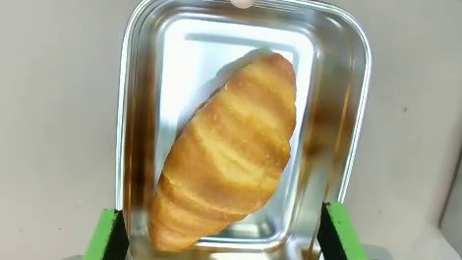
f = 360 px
What horizontal direction, left or right, takes the shiny steel pan at <337, 61> to the golden-brown croissant in this picture?
left
Is the golden-brown croissant too wide for the jaws at an opening of 2.7 cm? Write 1 for yes and 0 for no.
1
Using the shiny steel pan at <337, 61> as the origin, is the golden-brown croissant up or down along the image's vertical axis?
down
